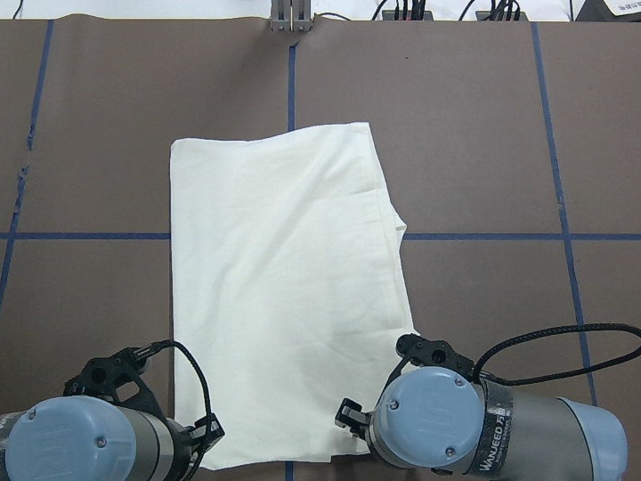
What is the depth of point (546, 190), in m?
0.934
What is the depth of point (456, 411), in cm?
47.2
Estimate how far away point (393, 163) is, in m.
0.941
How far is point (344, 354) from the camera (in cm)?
83.0
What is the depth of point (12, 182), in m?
0.929
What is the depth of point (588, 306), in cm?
86.2
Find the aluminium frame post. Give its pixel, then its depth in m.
(290, 12), 0.993 m
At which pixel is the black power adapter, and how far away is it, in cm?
(594, 6), 112.8 cm
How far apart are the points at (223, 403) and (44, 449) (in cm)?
38.1
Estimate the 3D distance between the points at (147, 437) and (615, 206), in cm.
77.3
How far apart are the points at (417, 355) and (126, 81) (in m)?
0.670
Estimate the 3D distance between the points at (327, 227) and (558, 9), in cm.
71.4
